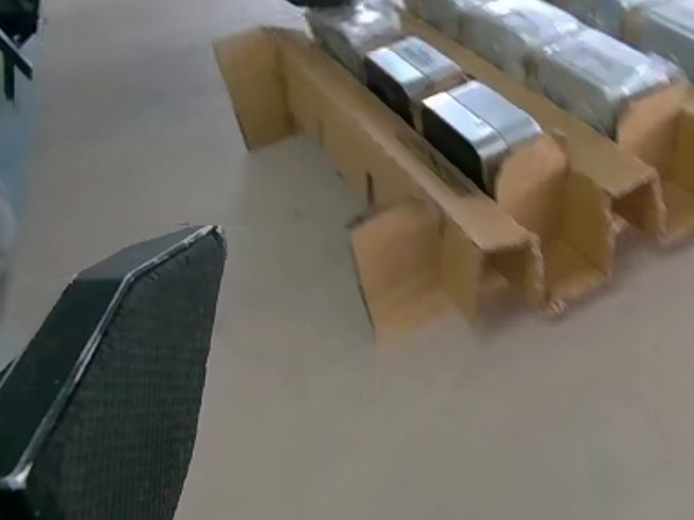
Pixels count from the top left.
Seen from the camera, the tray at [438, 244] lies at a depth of 8.3 in.
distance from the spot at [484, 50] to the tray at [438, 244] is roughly 4.3 in
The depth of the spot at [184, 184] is 12.2 in.
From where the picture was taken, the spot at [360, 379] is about 8.4 in away.
